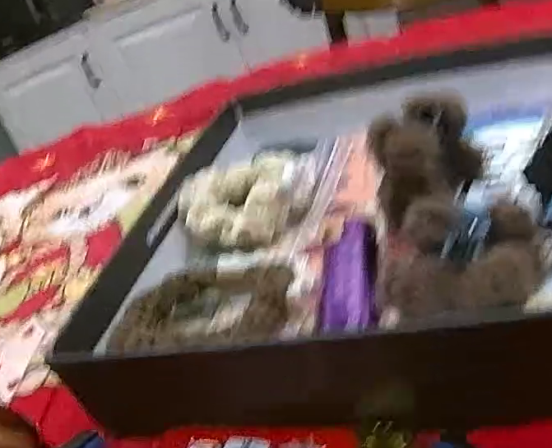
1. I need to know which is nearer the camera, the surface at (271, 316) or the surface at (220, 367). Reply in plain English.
Pretty sure it's the surface at (220, 367).
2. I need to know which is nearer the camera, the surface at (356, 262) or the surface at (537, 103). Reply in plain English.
Pretty sure it's the surface at (356, 262).
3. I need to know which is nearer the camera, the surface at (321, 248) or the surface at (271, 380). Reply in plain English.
Pretty sure it's the surface at (271, 380).
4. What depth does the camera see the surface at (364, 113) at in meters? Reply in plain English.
0.338m.
